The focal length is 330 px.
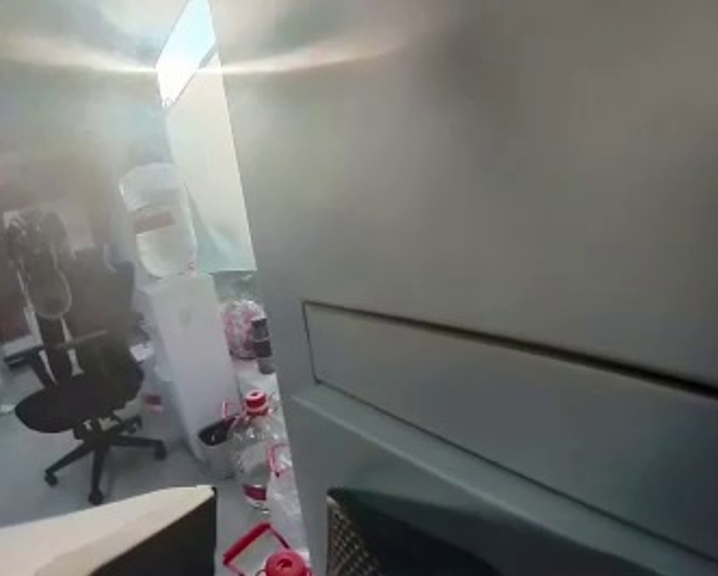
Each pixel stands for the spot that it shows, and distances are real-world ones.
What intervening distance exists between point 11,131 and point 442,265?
3697mm

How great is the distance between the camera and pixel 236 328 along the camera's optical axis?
4.559 ft

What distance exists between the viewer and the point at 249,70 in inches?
3.93

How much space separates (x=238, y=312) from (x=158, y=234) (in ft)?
1.629

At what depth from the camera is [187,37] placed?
165.6 centimetres

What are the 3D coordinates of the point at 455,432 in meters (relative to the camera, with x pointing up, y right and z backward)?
(-0.035, 0.025, -0.078)

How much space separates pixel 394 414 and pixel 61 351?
1.681 meters

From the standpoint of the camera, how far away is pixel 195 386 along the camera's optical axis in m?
1.210

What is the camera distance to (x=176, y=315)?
115.7 cm

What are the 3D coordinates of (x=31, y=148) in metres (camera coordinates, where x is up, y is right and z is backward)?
(1.403, -2.766, -1.910)

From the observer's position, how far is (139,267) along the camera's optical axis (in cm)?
131.1

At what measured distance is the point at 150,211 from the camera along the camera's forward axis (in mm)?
1121

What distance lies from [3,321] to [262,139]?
379.3 centimetres

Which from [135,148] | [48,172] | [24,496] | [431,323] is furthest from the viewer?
[135,148]

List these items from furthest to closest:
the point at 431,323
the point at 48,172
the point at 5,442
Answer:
the point at 48,172 > the point at 5,442 > the point at 431,323

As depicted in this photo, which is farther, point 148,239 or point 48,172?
point 48,172

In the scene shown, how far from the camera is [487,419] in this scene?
70 mm

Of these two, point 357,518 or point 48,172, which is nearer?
point 357,518

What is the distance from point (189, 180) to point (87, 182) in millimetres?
1320

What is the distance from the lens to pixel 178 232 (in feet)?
3.940

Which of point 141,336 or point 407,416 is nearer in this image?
point 407,416

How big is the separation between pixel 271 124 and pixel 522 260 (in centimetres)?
8.4

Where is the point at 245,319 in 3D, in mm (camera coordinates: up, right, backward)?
(-135, -504, -1391)
